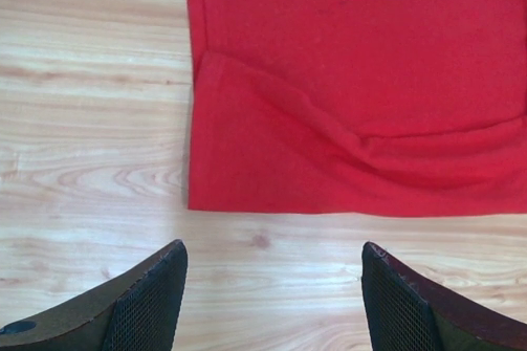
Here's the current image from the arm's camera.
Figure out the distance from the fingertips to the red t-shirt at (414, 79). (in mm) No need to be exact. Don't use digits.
three hundred eleven millimetres
